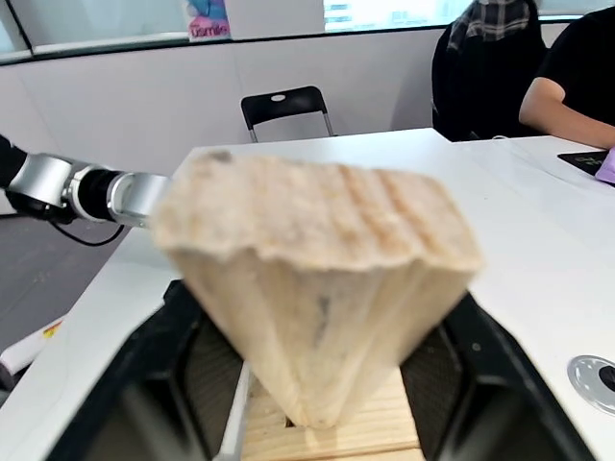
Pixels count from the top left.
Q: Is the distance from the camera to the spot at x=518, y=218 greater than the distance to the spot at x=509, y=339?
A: Yes.
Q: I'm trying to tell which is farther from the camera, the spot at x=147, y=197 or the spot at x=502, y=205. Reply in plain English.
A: Comparing the spot at x=147, y=197 with the spot at x=502, y=205, the object at greater depth is the spot at x=502, y=205.
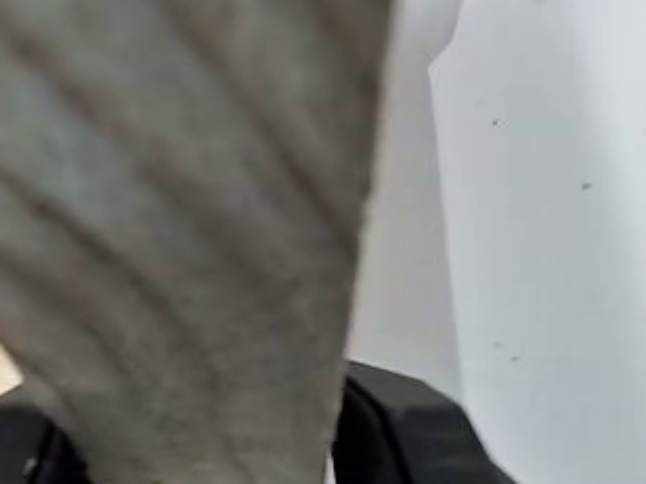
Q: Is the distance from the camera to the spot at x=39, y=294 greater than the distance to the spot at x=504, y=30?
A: No.
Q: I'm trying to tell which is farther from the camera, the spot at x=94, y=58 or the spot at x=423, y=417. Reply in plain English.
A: Comparing the spot at x=94, y=58 with the spot at x=423, y=417, the object at greater depth is the spot at x=423, y=417.
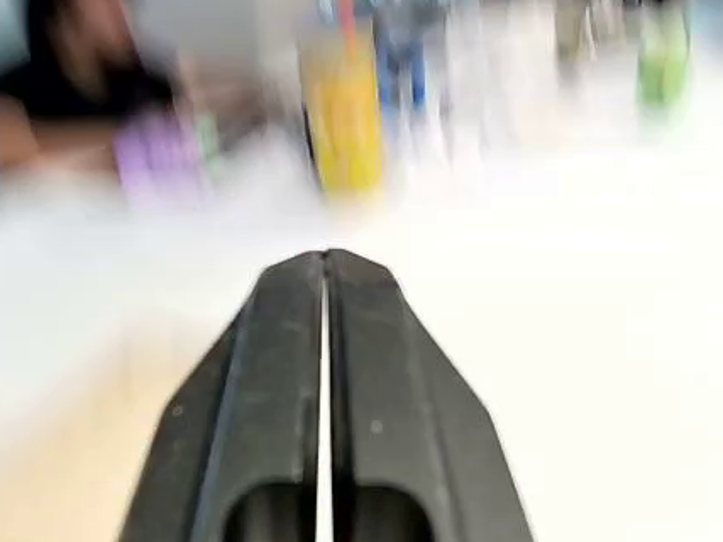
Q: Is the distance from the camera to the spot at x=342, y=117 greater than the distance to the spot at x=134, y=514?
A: Yes.
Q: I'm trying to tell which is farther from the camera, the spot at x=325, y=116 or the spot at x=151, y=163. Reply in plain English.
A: Comparing the spot at x=325, y=116 with the spot at x=151, y=163, the object at greater depth is the spot at x=151, y=163.
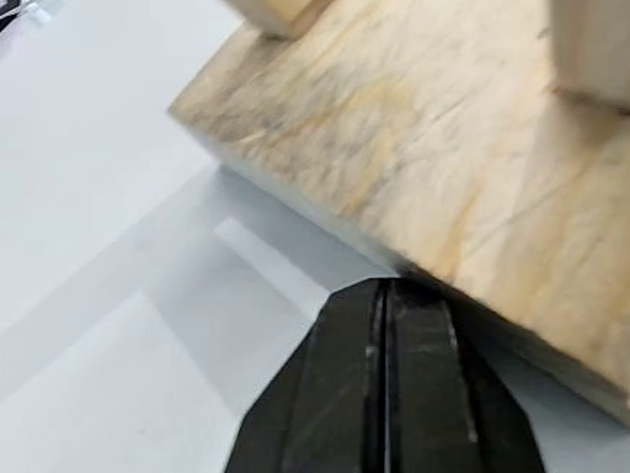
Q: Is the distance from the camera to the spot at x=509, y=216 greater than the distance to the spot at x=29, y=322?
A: No.
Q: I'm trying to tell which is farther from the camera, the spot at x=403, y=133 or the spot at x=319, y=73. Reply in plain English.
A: Comparing the spot at x=403, y=133 with the spot at x=319, y=73, the object at greater depth is the spot at x=319, y=73.
